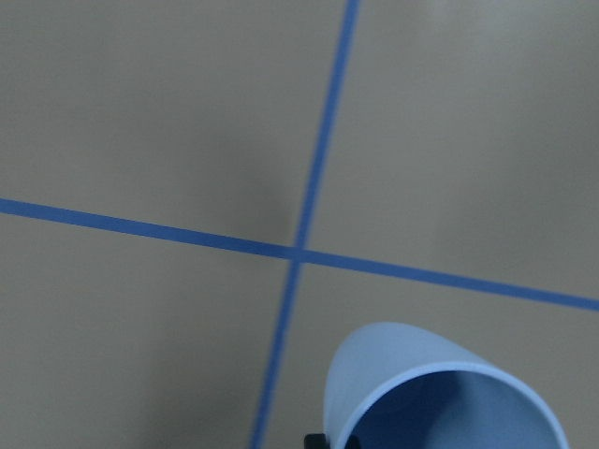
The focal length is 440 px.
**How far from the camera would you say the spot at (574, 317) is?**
0.375 m

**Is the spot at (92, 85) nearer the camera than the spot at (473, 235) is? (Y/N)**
Y

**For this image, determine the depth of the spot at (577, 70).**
0.352 m

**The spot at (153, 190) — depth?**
0.309 m

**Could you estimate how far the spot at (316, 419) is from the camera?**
0.347 m

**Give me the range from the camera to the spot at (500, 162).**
0.349 m

